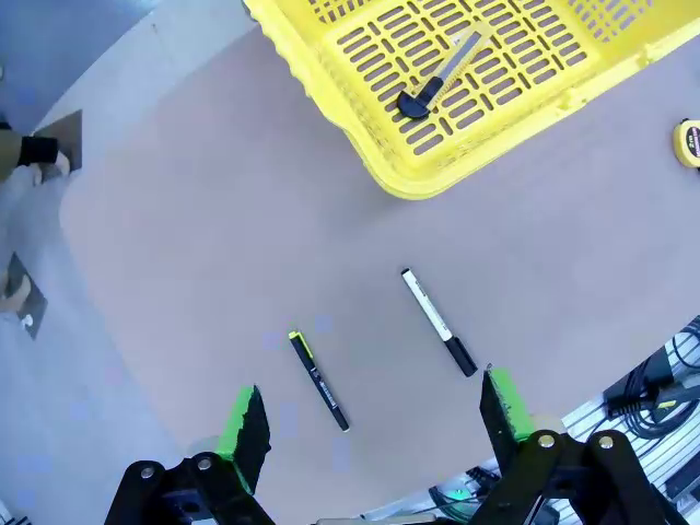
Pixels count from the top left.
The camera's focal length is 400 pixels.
depth of the yellow-and-black utility knife located at (443, 86)
Roughly is fine.
Roughly 374 mm.

Checking: how far is the marker located at (438, 322) from my camera right now? Roughly is fine.
Roughly 413 mm.

So which is further, point (293, 454) or point (558, 254)?
Point (293, 454).

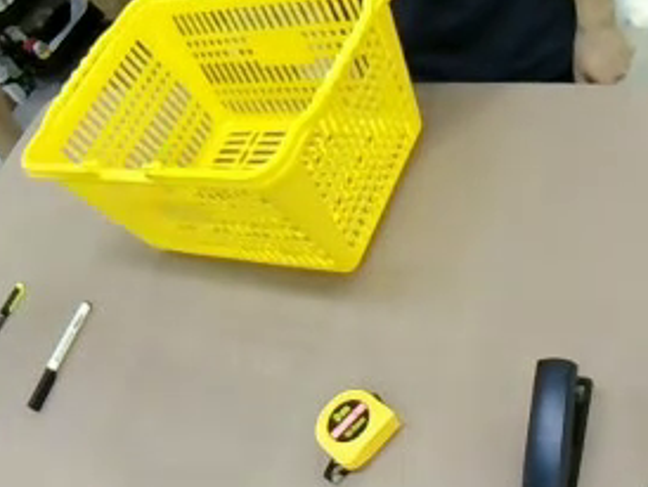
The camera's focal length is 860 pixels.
depth of the stapler located at (554, 440)
Roughly is fine.
Roughly 564 mm.

Checking: how far is point (102, 65) from my camera right now? Roughly is fine.
Roughly 893 mm.

So which is further, point (301, 320) or point (5, 320)?
Point (5, 320).

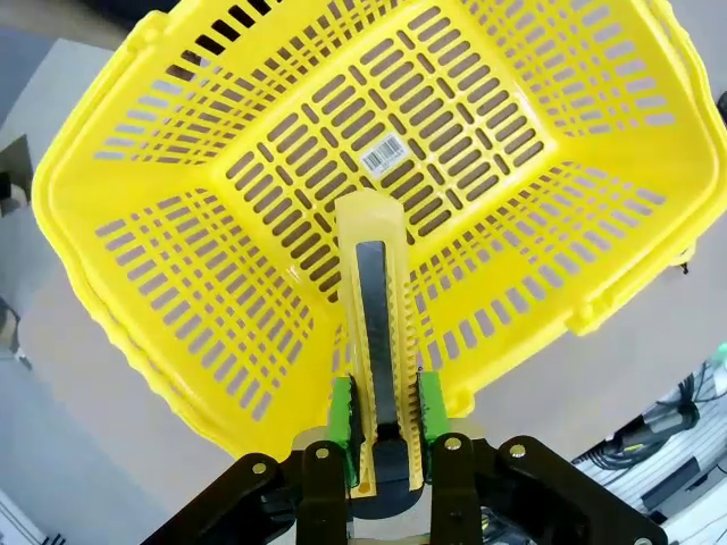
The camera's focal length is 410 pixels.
depth of the barcode sticker located at (389, 151)
Roughly is fine.
Roughly 345 mm.

Checking: how far is the yellow-and-black knife located at (375, 295) from my camera right now? Roughly is fine.
Roughly 127 mm.

So which is further, point (183, 203) or point (700, 119)?
Point (183, 203).

